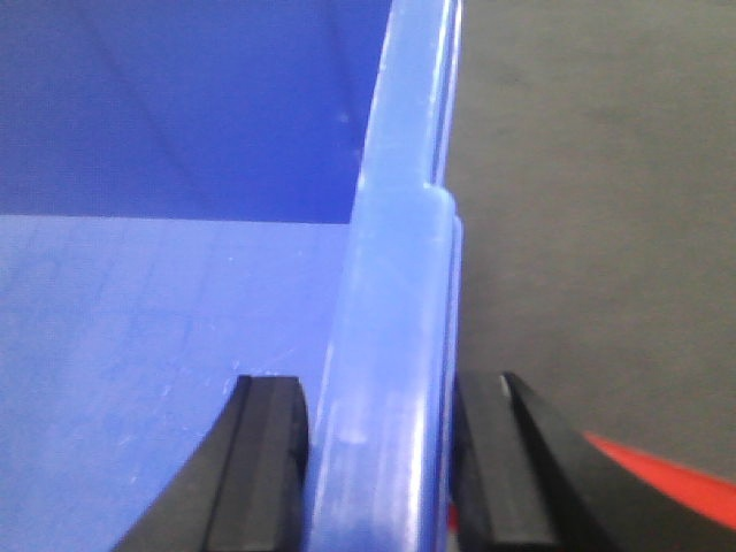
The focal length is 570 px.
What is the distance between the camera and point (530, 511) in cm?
7.7

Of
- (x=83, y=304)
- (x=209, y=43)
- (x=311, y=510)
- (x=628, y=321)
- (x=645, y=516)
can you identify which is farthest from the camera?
(x=628, y=321)

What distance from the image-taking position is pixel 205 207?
1.051 ft

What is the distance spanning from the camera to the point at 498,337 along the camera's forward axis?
47.7 cm

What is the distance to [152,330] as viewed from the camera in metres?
0.309

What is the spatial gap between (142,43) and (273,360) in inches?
6.22

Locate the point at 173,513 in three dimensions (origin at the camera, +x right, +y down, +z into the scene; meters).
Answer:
(-0.026, 0.034, 0.076)

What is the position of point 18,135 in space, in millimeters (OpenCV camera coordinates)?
(-176, -64, 291)

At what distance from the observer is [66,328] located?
0.317 metres

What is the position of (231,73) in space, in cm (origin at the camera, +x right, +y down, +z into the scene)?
(-5.4, -7.5, 22.8)

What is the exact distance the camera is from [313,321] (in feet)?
1.002

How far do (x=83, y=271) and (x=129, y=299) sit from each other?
0.125 feet

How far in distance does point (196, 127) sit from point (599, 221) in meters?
0.424

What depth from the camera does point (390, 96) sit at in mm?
134

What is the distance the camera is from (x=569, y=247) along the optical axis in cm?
53.4

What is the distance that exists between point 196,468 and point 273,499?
14 millimetres

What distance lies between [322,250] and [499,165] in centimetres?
33.9

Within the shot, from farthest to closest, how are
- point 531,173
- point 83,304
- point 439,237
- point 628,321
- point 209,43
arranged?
point 531,173 > point 628,321 > point 83,304 > point 209,43 > point 439,237

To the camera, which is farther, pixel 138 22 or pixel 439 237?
pixel 138 22

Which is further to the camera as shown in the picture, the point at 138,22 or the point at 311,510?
the point at 138,22

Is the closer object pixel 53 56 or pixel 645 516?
pixel 645 516

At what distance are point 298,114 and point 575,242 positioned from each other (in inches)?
14.69

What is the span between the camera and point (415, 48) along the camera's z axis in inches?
5.72
